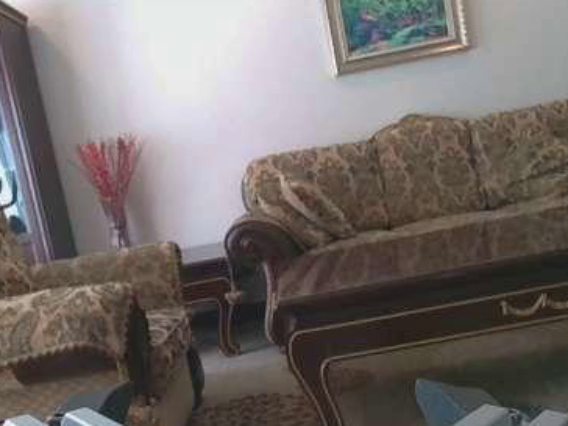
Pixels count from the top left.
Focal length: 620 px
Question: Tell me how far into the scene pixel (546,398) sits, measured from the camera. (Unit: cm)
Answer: Its depth is about 194.3 cm.

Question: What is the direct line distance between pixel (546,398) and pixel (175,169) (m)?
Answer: The distance is about 2.499 m.

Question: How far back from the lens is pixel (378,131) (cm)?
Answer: The camera is 365.5 cm from pixel (378,131).

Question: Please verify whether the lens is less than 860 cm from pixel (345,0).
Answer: yes

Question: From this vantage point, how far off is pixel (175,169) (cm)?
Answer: I'd estimate 376.1 cm.

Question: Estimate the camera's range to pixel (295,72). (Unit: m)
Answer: Maybe 3.740 m.

